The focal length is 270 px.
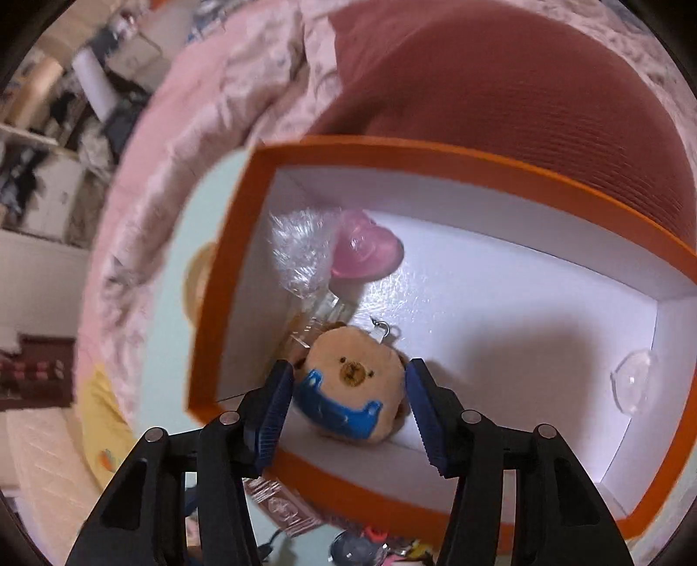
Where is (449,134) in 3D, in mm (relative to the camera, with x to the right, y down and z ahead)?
(51, -81, 110)

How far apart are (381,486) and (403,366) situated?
61 millimetres

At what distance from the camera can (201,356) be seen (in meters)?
0.104

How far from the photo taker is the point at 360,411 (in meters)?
0.110

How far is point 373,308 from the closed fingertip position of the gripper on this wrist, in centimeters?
3.4

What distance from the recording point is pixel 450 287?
5.02 inches

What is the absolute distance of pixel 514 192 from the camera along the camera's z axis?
0.075 m

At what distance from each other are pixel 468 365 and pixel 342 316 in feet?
0.230

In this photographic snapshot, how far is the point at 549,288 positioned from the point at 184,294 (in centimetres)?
25.6

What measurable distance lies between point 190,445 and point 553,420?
0.164 m

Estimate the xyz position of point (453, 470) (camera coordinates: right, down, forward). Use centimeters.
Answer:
(3.1, 5.1, 6.2)

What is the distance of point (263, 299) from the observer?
13.3 cm

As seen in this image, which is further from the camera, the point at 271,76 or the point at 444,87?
the point at 271,76

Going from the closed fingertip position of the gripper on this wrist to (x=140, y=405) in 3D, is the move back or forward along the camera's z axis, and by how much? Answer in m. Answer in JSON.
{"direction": "forward", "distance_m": 0.079}

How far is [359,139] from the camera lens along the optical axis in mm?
80

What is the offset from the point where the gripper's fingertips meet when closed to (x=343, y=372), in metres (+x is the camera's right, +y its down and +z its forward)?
(-0.003, -0.003, -0.014)

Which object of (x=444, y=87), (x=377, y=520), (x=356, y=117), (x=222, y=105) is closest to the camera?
(x=377, y=520)

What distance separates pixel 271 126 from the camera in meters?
0.325

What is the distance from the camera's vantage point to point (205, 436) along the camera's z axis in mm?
64

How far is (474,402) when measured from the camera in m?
0.118

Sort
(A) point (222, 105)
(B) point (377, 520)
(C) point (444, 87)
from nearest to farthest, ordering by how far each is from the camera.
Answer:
(B) point (377, 520), (C) point (444, 87), (A) point (222, 105)

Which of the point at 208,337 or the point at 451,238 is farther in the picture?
the point at 451,238

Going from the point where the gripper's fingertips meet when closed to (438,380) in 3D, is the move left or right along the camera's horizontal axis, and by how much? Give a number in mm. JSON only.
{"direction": "right", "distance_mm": 44}

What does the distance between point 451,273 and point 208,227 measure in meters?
0.183

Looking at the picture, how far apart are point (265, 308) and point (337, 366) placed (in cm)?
5.0

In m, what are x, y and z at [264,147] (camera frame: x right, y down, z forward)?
(-0.034, -0.062, 0.095)

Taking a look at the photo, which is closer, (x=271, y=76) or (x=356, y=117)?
(x=356, y=117)
